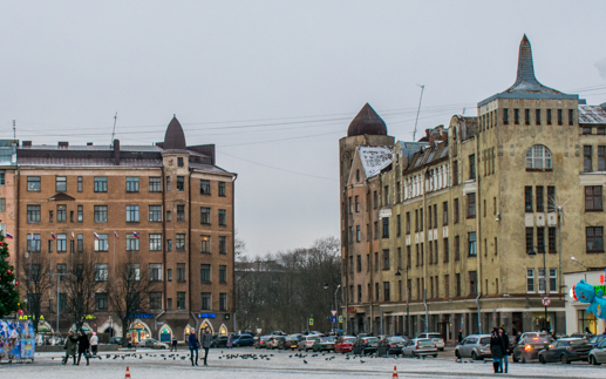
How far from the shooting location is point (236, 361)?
173 feet

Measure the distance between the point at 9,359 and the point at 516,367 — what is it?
22.9 m

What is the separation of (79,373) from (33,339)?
575 inches

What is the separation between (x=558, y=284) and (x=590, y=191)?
763cm

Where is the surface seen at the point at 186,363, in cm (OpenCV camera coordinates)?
(-544, 814, 4941)

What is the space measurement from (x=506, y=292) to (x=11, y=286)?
41691 millimetres

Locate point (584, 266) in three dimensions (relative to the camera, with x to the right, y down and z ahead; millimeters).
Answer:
(20701, 5759, 80467)

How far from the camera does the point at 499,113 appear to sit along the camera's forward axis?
265 ft

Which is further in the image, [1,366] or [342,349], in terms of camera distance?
[342,349]

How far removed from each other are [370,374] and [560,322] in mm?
44998

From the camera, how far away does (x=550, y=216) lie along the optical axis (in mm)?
81167

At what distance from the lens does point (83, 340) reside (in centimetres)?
4558

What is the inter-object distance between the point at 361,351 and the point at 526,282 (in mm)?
17550

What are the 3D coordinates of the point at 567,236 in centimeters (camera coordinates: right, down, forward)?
(1961, 353, 8096)

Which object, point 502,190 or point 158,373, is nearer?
point 158,373

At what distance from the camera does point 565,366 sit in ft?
151

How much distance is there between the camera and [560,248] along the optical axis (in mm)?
79801

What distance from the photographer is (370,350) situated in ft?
225

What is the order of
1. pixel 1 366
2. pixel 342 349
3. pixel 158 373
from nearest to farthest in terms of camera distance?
1. pixel 158 373
2. pixel 1 366
3. pixel 342 349

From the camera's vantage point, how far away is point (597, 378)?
33.8 metres

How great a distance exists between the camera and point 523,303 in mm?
79291

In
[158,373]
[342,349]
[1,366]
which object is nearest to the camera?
[158,373]
